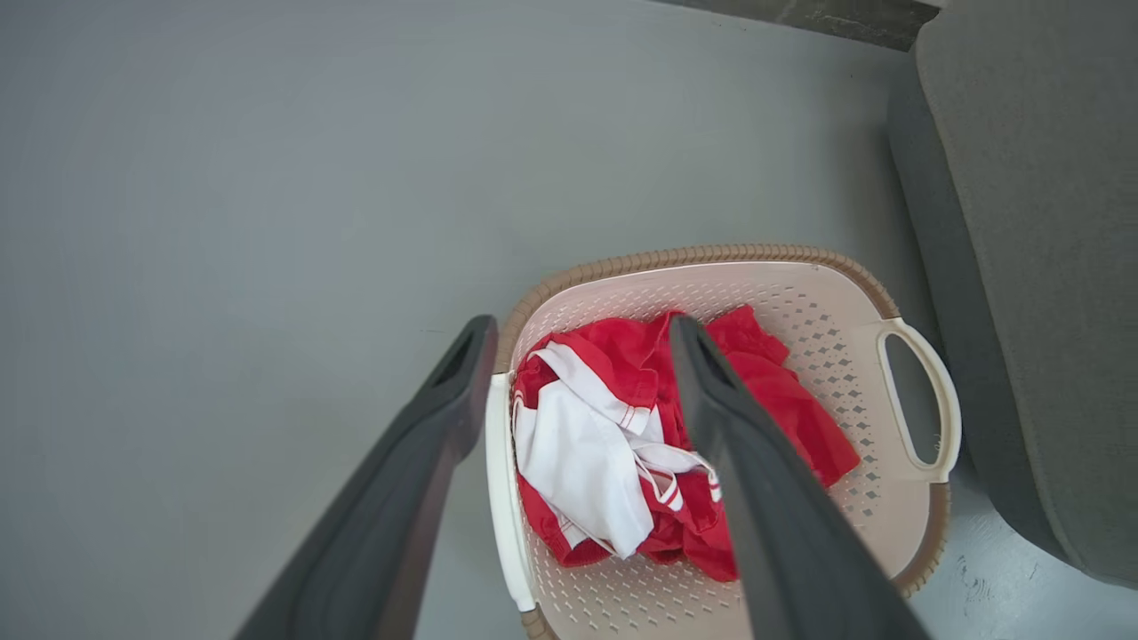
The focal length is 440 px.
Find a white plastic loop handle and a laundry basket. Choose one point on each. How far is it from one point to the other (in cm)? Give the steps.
White plastic loop handle: pixel (930, 472), depth ≈ 27.6 cm
Laundry basket: pixel (820, 300), depth ≈ 31.8 cm
Difference in the image plane ≈ 12.6 cm
Depth difference = 31.8 − 27.6 = 4.2 cm
Straight-line distance = √(difference in the image plane² + depth difference²) = √(12.6² + 4.2²) = 13.3 cm
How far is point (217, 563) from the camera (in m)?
0.284
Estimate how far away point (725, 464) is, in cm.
7.2
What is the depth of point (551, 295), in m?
0.255
